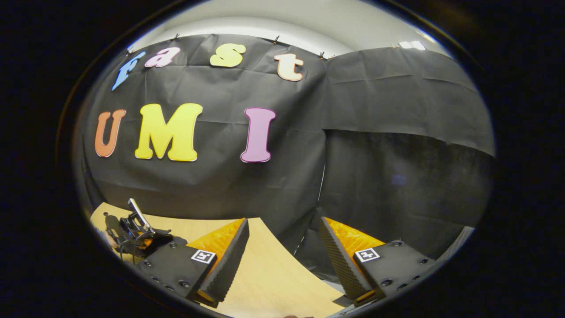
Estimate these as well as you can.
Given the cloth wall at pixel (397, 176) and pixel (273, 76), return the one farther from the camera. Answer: pixel (273, 76)
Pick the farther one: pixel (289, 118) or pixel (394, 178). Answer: pixel (289, 118)
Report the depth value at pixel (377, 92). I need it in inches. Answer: 30.9
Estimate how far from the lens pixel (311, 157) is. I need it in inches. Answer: 47.6
